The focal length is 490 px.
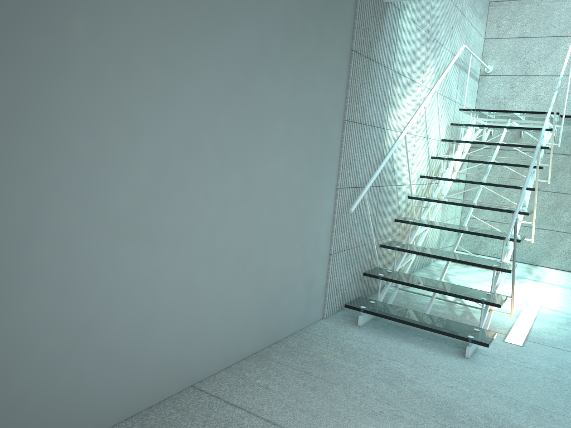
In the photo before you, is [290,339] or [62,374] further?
[290,339]

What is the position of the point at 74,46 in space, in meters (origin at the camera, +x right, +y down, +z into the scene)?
(-0.61, -0.43, 1.42)

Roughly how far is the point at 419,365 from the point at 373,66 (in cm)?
180

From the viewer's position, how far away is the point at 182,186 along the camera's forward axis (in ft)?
6.11

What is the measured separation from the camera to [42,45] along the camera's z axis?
4.40 ft

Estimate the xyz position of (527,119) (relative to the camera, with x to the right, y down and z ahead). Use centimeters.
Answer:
(238, -76, 486)

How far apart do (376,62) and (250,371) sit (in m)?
2.04

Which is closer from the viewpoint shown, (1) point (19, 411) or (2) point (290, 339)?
(1) point (19, 411)

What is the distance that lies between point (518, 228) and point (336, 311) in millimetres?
1568

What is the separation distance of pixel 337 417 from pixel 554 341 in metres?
1.80

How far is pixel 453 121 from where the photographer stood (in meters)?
4.92

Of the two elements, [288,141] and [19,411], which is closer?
[19,411]

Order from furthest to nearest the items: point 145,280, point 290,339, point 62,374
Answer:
point 290,339 > point 145,280 > point 62,374

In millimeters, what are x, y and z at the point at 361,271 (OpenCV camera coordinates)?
(528, 515, 3428)

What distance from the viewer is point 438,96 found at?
13.3 ft

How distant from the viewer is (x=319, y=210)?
9.23ft

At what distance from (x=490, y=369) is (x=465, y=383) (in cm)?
27

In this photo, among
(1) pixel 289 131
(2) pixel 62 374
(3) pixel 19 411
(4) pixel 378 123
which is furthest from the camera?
(4) pixel 378 123

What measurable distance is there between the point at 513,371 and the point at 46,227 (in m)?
2.29

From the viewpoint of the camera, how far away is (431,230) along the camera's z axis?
4.79 metres

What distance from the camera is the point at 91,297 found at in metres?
1.58

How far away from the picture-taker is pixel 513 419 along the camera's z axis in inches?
80.4

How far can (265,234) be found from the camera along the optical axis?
2.38 meters
